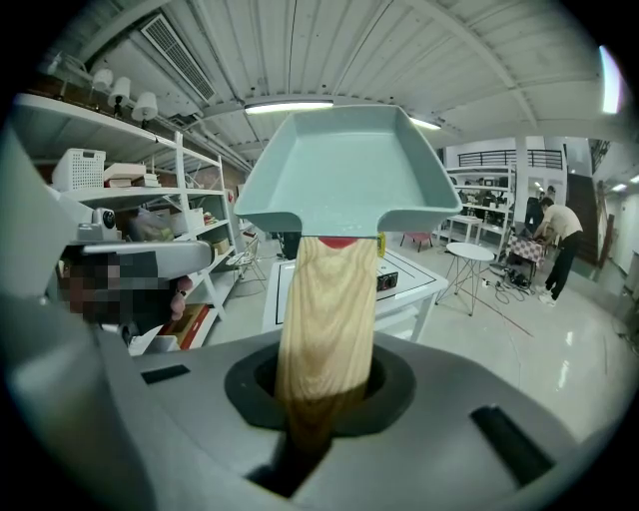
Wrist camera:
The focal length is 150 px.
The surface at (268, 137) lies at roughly 322.4 cm from the camera.
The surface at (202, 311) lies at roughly 124.5 cm from the camera.
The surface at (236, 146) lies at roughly 327.9 cm from the camera.
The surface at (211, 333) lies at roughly 130.9 cm from the camera.
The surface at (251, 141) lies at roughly 327.1 cm from the camera.
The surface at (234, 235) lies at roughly 236.0 cm from the camera.
